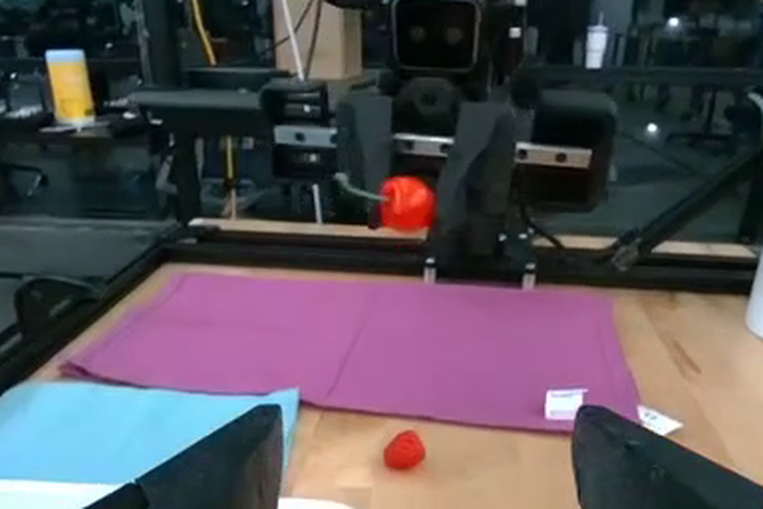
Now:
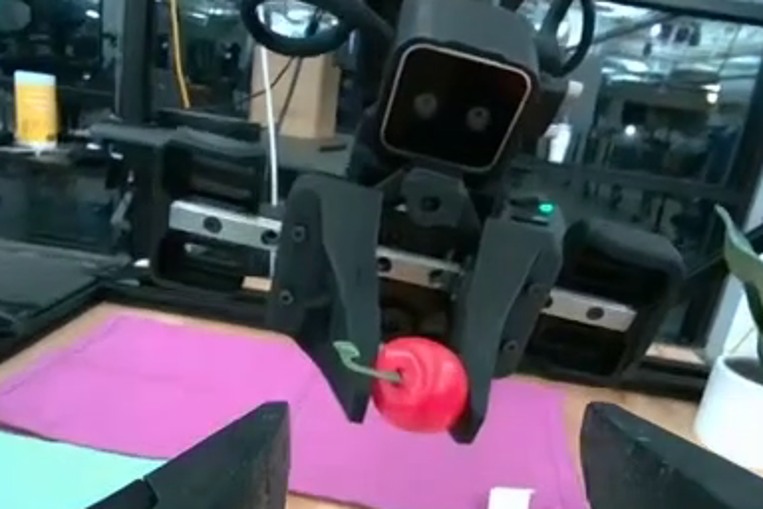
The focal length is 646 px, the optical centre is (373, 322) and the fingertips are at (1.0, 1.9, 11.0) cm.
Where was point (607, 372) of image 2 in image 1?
[652, 273]
